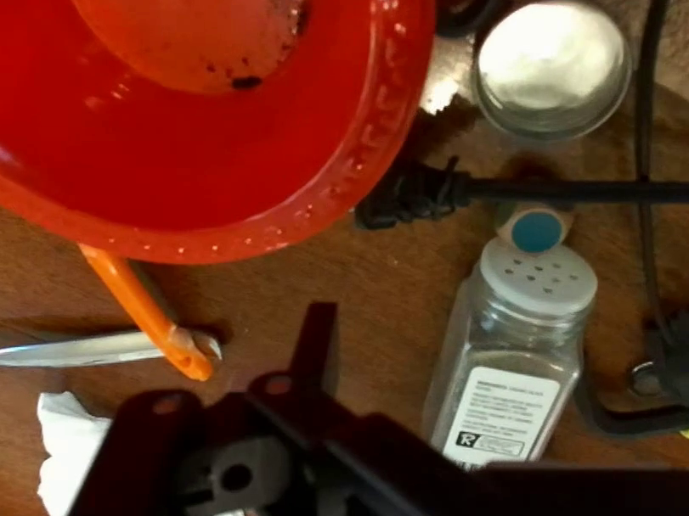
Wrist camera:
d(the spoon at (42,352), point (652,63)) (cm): 26.2
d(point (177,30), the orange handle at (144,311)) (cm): 10.8
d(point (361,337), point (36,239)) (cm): 13.5
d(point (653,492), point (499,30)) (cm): 12.8
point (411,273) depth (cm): 23.8
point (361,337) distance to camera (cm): 26.2
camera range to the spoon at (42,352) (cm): 28.0
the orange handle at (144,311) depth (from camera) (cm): 24.7
